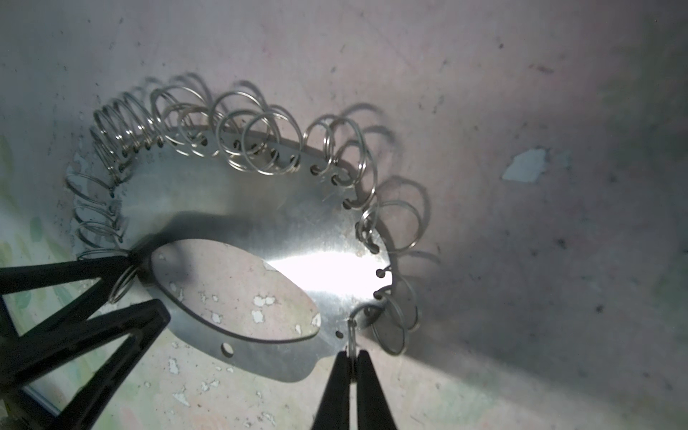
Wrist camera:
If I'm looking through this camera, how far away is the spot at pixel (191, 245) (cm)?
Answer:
13.1
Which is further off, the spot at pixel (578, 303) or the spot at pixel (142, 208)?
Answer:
spot at pixel (142, 208)
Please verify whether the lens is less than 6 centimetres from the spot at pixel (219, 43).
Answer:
Nope
